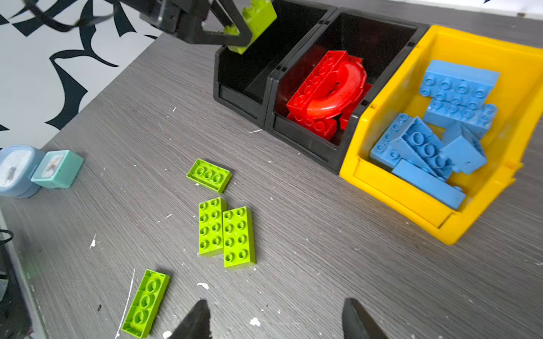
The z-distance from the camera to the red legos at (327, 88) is 31 centimeters.
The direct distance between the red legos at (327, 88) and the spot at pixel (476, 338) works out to 28 centimeters.
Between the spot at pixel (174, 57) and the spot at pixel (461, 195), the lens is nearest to the spot at pixel (461, 195).
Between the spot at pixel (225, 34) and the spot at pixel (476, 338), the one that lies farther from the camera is the spot at pixel (225, 34).
